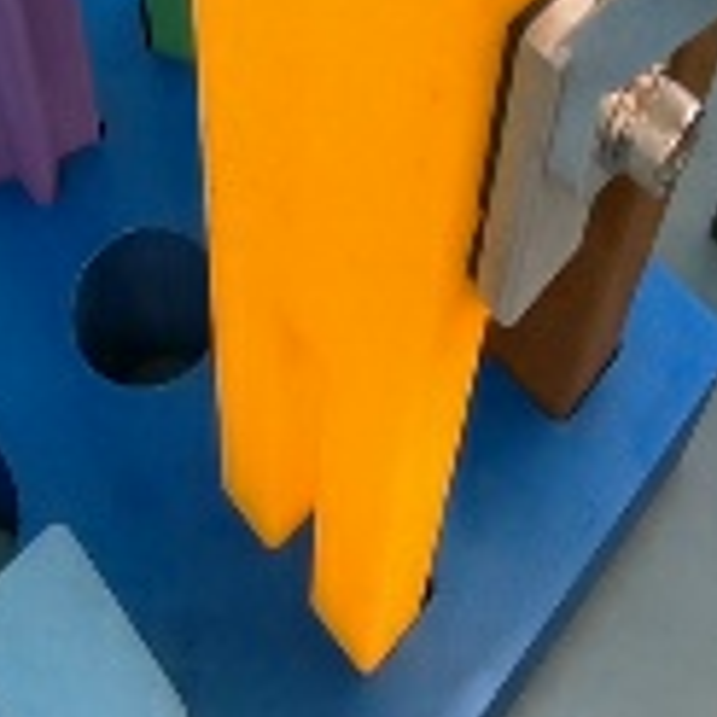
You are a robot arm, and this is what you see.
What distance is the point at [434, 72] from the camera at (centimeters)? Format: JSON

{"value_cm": 11.1}

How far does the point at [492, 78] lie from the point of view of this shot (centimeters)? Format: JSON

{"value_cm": 11.2}

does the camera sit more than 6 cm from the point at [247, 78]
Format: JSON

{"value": true}

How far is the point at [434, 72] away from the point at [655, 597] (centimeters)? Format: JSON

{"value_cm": 20.7}

